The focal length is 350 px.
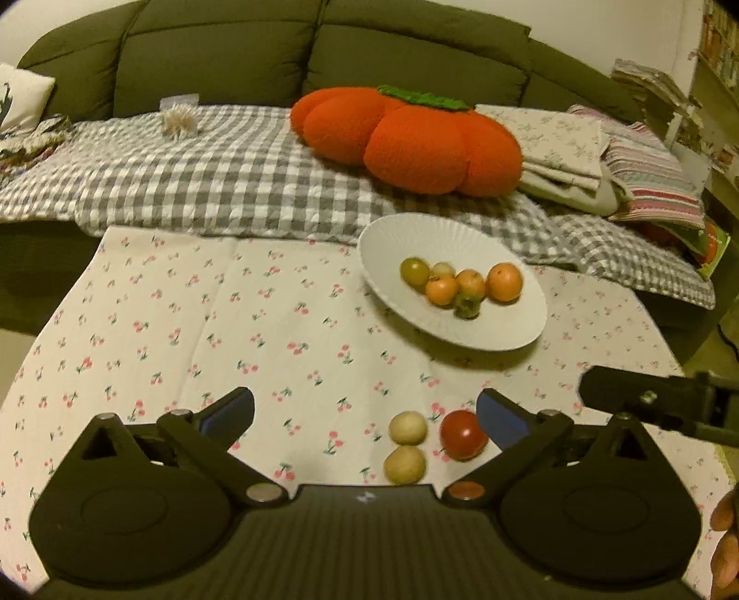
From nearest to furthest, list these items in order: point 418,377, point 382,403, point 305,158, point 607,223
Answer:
point 382,403
point 418,377
point 305,158
point 607,223

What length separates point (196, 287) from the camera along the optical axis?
31.3cm

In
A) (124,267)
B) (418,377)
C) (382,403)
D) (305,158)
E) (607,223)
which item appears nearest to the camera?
(382,403)

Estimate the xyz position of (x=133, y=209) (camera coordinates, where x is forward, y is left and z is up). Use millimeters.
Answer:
(345, 288, 126)

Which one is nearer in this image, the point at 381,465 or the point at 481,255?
the point at 381,465

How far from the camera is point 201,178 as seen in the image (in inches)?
14.43

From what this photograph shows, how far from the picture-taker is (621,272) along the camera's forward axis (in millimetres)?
464

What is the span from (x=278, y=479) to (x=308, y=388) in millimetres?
77

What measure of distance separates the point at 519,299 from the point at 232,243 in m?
0.326

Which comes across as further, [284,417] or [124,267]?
[124,267]

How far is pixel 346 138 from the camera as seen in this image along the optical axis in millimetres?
374

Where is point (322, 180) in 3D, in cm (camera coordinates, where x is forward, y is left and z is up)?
(40.2, 5.2, 16.0)

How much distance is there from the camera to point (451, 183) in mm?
392

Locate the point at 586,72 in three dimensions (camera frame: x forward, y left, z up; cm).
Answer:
(71.7, -70.0, 74.9)

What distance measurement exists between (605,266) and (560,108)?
62.2cm

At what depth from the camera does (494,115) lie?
0.654m

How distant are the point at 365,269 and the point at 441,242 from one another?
0.464ft

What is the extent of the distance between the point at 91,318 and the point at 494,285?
0.407m

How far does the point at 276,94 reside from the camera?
712 mm

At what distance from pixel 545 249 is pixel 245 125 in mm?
570

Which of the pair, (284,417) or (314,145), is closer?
(284,417)

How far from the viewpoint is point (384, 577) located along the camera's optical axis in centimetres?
3.9

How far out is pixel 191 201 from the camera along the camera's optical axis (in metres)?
0.359
